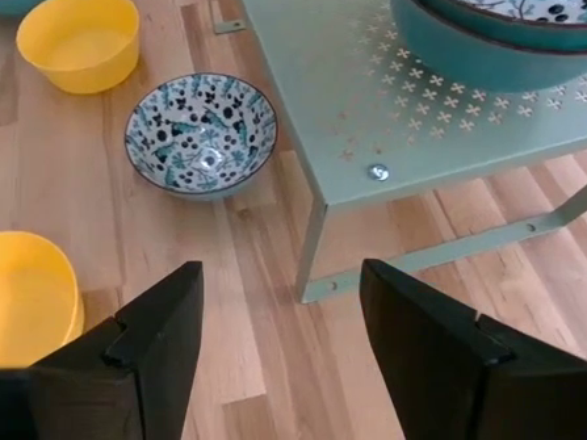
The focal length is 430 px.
1. Is the white blue-green-patterned ceramic mini bowl at (202, 122) right of the gripper or left of it? Answer in JSON.
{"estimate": "left"}
2. how far in front of the tool tip is the white blue-green-patterned ceramic mini bowl at (202, 122), along the approach
[mm] A rough figure will do. Answer in JSON.
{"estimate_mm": 290}
